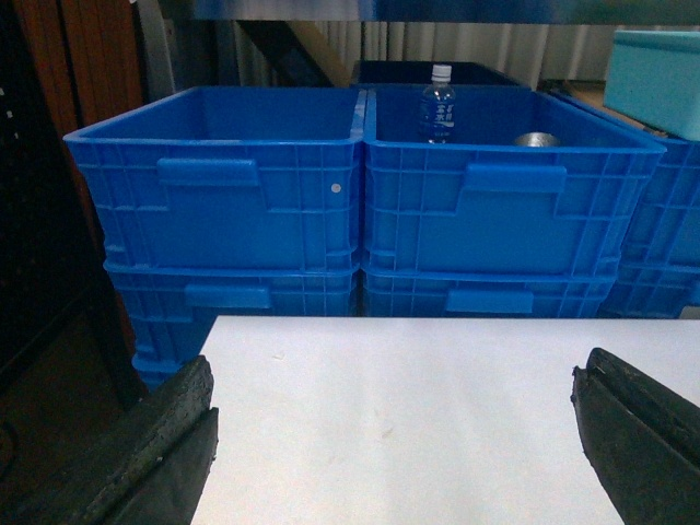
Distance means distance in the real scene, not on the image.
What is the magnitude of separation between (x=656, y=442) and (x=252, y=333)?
1.569 feet

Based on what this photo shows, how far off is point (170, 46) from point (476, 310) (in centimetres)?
64.4

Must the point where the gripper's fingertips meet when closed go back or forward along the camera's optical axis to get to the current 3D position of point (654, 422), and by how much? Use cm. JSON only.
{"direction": "back", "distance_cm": 2.2}

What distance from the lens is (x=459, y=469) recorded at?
1.193 ft

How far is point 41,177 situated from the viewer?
812 mm

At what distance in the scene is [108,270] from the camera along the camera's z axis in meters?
0.534

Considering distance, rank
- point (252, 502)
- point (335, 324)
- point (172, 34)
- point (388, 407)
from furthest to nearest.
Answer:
point (172, 34) → point (335, 324) → point (388, 407) → point (252, 502)

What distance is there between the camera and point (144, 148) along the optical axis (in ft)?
1.488

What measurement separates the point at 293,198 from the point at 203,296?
0.168m

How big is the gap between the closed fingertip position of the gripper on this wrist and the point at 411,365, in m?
0.383

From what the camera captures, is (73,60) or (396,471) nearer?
(396,471)

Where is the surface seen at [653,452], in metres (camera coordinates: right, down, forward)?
(0.050, 0.031, 0.076)

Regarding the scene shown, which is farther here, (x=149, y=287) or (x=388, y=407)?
(x=149, y=287)

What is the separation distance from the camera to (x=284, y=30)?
1.176m

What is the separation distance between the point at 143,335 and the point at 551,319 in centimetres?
52.9

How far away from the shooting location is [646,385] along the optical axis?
86 mm

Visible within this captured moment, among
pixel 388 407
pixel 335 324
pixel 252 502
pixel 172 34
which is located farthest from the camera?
pixel 172 34

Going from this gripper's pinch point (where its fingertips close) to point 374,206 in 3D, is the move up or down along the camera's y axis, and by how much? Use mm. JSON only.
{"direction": "up", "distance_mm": 96}

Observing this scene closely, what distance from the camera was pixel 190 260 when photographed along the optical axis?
0.523 metres

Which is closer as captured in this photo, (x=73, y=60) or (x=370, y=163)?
(x=370, y=163)

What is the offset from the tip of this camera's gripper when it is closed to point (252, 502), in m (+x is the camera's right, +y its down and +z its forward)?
(-0.091, 0.155, 0.236)

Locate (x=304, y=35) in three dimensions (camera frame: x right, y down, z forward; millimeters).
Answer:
(-165, -696, 1299)

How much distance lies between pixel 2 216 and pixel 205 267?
0.499 m

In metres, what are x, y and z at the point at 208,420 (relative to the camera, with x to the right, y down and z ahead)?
(-0.033, 0.033, 0.097)

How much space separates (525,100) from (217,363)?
28.27 inches

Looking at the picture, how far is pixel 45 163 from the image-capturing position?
82.1 centimetres

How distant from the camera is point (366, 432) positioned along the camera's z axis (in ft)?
1.299
